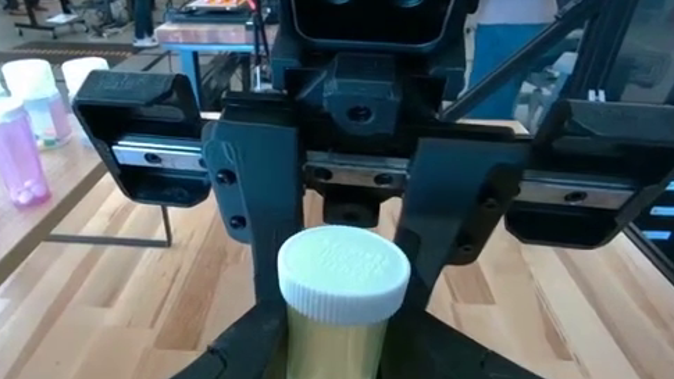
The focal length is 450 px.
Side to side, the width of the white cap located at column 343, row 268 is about 0.027 m.
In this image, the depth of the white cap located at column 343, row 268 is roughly 0.094 m.
